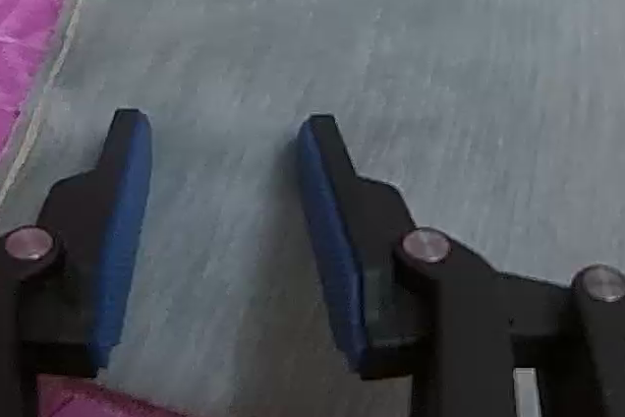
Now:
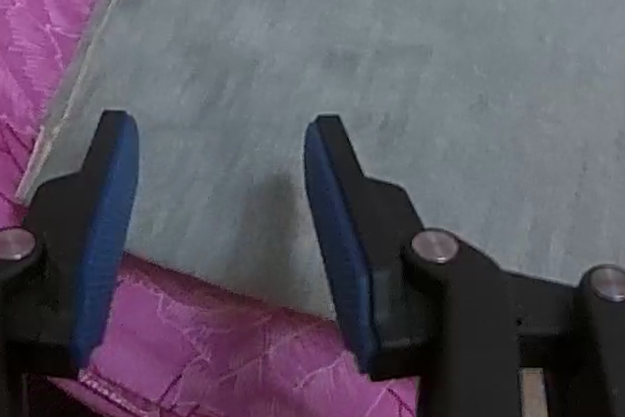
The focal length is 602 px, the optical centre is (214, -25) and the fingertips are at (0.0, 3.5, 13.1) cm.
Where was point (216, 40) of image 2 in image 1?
[176, 125]
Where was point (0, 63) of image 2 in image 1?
out of view
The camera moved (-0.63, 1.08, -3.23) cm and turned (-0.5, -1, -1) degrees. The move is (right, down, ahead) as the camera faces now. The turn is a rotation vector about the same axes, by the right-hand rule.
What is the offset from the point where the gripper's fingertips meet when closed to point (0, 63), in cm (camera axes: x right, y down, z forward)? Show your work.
Same point in image 1: out of view, so can't triangulate
Depth by eye ≈ 15.1 cm
Right of the camera ≈ -5.6 cm
Down from the camera ≈ 2.3 cm
From the fingertips = (right, down, depth) − fingertips = (-5.6, 2.3, 15.1) − (0.0, 3.5, 13.1) = (-5.6, -1.2, 2.0) cm
Would the fingertips close on that exact spot? no
